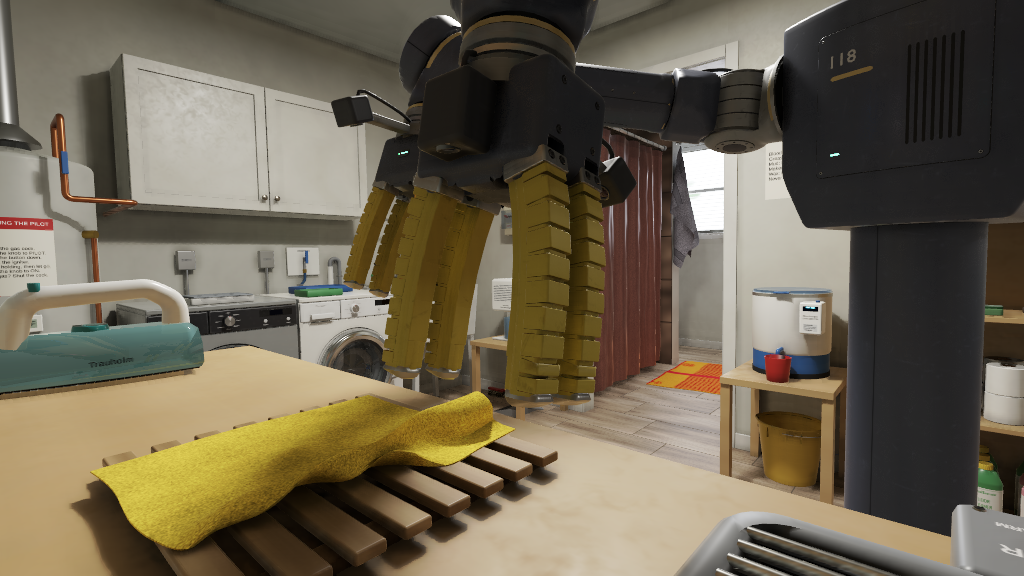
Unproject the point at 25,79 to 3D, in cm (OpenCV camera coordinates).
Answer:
(-208.5, -89.3, 208.3)

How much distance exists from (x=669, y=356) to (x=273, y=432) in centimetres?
455.2

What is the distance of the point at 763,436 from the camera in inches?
87.78

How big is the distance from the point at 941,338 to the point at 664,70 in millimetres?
2479

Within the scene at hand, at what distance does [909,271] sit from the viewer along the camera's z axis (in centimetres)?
63.8

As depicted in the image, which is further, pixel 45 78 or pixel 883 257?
pixel 45 78

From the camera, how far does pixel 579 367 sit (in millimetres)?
222

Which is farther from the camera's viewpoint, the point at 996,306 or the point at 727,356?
the point at 727,356

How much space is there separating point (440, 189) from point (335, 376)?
0.535m

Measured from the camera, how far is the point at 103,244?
2.290m

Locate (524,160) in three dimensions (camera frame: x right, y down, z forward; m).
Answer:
(0.006, -0.057, 0.219)

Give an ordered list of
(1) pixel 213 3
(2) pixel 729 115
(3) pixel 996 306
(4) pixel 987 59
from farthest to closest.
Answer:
(1) pixel 213 3, (3) pixel 996 306, (2) pixel 729 115, (4) pixel 987 59

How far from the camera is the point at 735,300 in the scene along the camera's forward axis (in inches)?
100.07

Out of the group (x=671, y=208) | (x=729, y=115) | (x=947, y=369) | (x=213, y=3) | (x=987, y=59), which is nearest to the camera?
(x=987, y=59)

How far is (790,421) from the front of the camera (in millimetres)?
2344

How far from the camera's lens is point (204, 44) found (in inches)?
101.45

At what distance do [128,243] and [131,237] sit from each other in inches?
1.26

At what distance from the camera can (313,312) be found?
2447mm

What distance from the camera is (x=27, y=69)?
6.846ft

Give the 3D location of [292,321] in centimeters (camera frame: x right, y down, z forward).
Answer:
(-106.1, 16.2, 235.0)

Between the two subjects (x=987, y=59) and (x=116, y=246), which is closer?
(x=987, y=59)

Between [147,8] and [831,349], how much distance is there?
369.0cm

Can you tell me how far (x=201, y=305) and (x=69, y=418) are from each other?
1.786 meters
